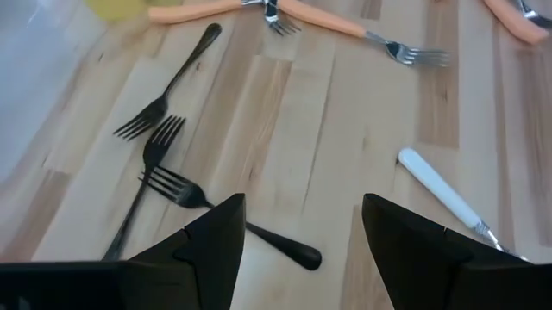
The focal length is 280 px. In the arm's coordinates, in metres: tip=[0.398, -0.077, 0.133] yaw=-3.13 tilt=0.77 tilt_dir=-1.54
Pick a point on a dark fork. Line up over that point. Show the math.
Dark fork: at (164, 136)
Where the gripper would land: (295, 247)
Gap right in the picture ≈ -0.127 m
Gap up in the picture ≈ 0.106 m
Picture right, in the arm's axes = (cos(yaw), sin(yaw)) = (cos(-3.13), sin(-3.13)) = (-1.000, -0.012)
Picture up, in the arm's axes = (-sin(yaw), cos(yaw)) = (0.012, -1.000)
Move = gap right · picture right + gap up · picture up = -0.127 · (-1.000, -0.012) + 0.106 · (0.012, -1.000) = (0.128, -0.104) m
New position = tip + move = (0.398, -0.077) + (0.128, -0.104) = (0.526, -0.181) m
Distance to move = √(0.128² + (-0.104)²) = 0.165 m
Lined up before moving (within 0.02 m)? 0.165 ≥ 0.02, so no
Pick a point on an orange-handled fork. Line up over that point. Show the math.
Orange-handled fork: at (410, 56)
Where the gripper would land: (295, 247)
Gap right in the picture ≈ 0.133 m
Gap up in the picture ≈ 0.199 m
Picture right, in the arm's axes = (cos(yaw), sin(yaw)) = (cos(-3.13), sin(-3.13)) = (-1.000, -0.012)
Picture up, in the arm's axes = (-sin(yaw), cos(yaw)) = (0.012, -1.000)
Move = gap right · picture right + gap up · picture up = 0.133 · (-1.000, -0.012) + 0.199 · (0.012, -1.000) = (-0.131, -0.201) m
New position = tip + move = (0.398, -0.077) + (-0.131, -0.201) = (0.267, -0.278) m
Distance to move = √((-0.131)² + (-0.201)²) = 0.240 m
Lined up before moving (within 0.02 m)? 0.240 ≥ 0.02, so no
